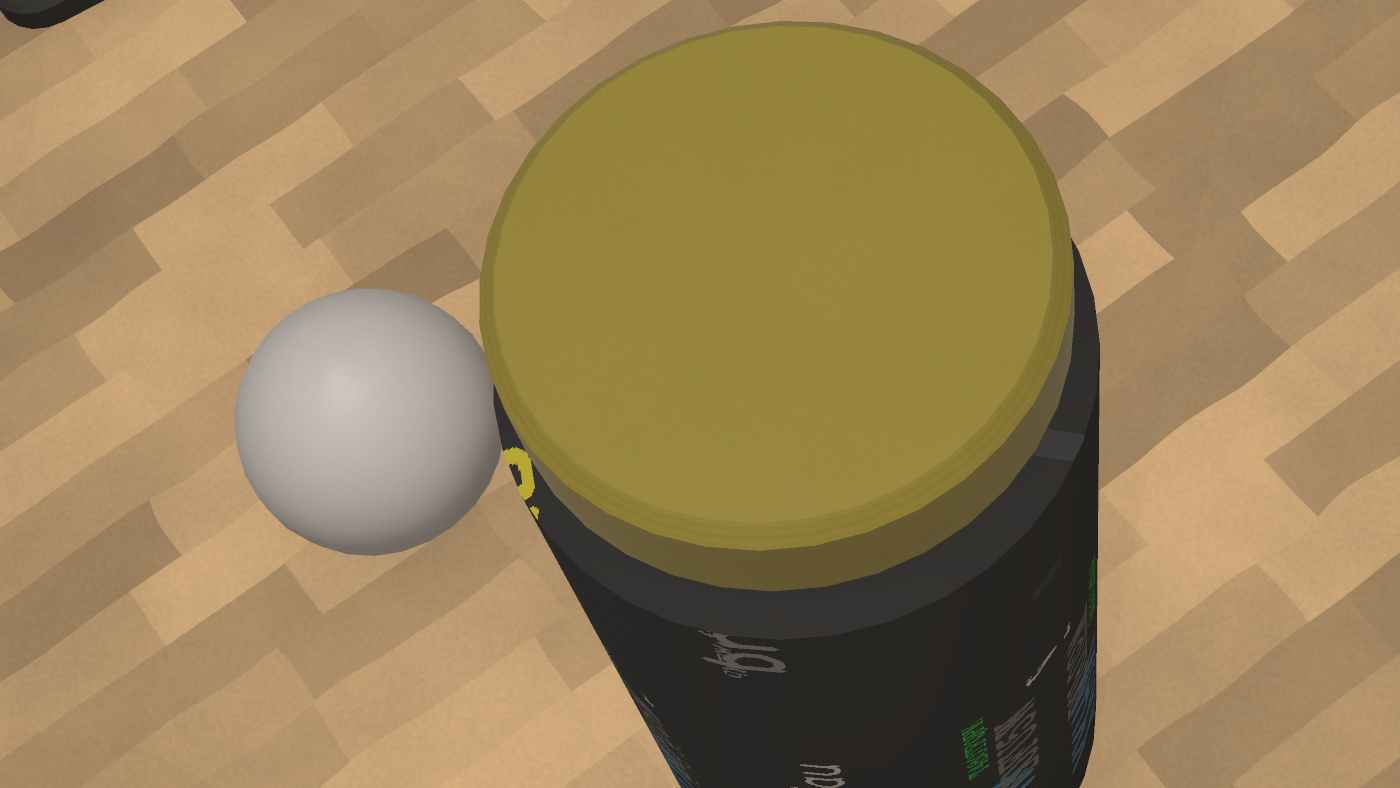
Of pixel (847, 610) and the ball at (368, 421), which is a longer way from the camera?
the ball at (368, 421)

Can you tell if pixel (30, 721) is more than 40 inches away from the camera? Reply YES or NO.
NO

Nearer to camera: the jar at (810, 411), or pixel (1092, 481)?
the jar at (810, 411)

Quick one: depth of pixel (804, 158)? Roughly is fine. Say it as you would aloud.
ten inches

